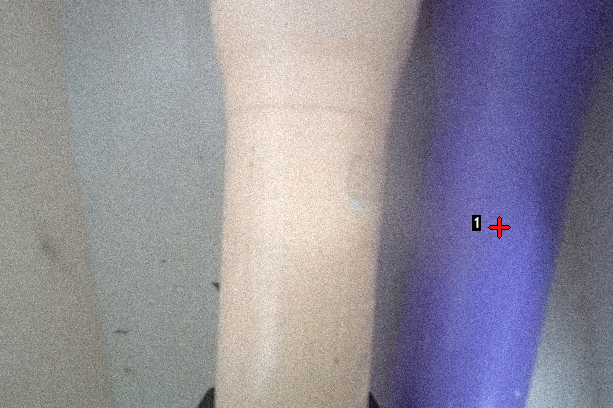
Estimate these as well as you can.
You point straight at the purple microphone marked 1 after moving 5 cm to the right and 5 cm up.
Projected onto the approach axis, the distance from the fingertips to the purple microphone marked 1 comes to 1 cm.
